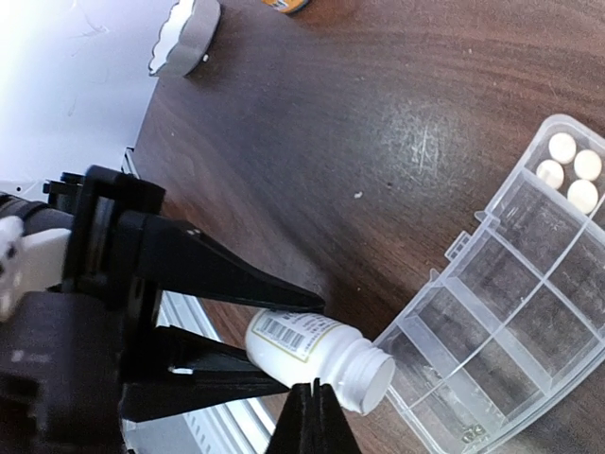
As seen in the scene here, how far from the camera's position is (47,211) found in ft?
0.354

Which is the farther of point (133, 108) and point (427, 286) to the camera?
point (133, 108)

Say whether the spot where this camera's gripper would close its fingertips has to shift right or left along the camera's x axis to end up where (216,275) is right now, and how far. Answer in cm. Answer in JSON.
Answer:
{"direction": "left", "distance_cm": 3.3}

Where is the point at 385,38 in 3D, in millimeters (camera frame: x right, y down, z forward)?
(45, -108, 161)

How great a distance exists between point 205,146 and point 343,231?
0.196 meters

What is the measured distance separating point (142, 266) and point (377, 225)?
0.107m

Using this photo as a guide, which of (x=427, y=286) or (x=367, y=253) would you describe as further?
(x=367, y=253)

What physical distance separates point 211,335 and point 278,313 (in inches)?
6.19

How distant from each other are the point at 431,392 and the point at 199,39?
0.403 meters

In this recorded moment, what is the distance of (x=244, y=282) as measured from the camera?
11.3 cm

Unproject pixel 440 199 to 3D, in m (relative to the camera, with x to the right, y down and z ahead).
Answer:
(0.058, -0.011, 0.132)

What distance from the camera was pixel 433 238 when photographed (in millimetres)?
132

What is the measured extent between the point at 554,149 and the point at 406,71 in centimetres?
8.6

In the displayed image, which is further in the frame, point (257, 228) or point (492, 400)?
point (257, 228)

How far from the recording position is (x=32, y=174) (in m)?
0.483

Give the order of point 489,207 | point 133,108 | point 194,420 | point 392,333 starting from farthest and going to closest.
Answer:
point 133,108 → point 194,420 → point 392,333 → point 489,207

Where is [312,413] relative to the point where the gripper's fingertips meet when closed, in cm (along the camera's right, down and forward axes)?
(0.0, -0.5, -1.8)

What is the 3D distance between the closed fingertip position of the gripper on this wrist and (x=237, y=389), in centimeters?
3.9

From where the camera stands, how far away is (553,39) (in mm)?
94

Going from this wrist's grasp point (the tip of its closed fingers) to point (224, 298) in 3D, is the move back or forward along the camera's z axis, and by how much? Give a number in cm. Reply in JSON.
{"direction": "forward", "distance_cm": 1.8}

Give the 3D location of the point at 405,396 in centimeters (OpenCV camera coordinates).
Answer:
(4.5, 7.9, 12.8)

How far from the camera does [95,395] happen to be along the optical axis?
0.032 metres

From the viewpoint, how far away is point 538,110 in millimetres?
102

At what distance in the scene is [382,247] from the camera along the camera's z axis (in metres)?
0.150

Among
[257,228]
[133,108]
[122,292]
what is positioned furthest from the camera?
[133,108]

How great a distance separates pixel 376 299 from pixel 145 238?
10.6 cm

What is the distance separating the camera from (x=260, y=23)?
0.264 meters
